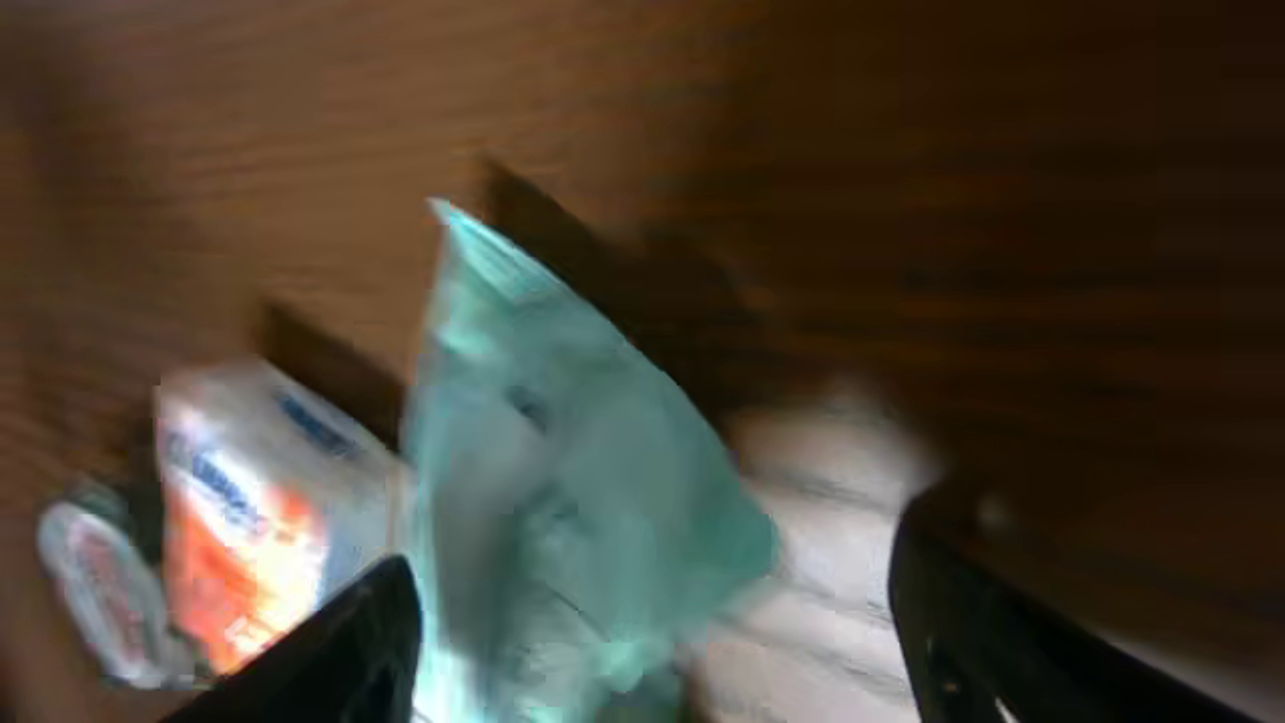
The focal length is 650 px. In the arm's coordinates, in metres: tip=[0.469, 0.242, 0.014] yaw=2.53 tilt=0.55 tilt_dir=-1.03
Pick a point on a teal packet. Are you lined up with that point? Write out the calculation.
Teal packet: at (563, 483)
Going straight down, the gripper lands at: (635, 598)
Offset right in the picture ≈ -0.004 m
Offset up in the picture ≈ 0.022 m
Picture right, in the arm's axes = (cos(yaw), sin(yaw)) = (cos(2.53), sin(2.53)) = (-0.819, 0.574)
Picture up, in the arm's axes = (-sin(yaw), cos(yaw)) = (-0.574, -0.819)
Move = offset right × picture right + offset up × picture up = -0.004 × (-0.819, 0.574) + 0.022 × (-0.574, -0.819) = (-0.009, -0.020) m
New position = tip + move = (0.469, 0.242) + (-0.009, -0.020) = (0.460, 0.222) m
Length of the move = √((-0.009)² + (-0.020)²) = 0.022 m
Lined up (within 0.02 m)? 0.022 ≥ 0.02, so no
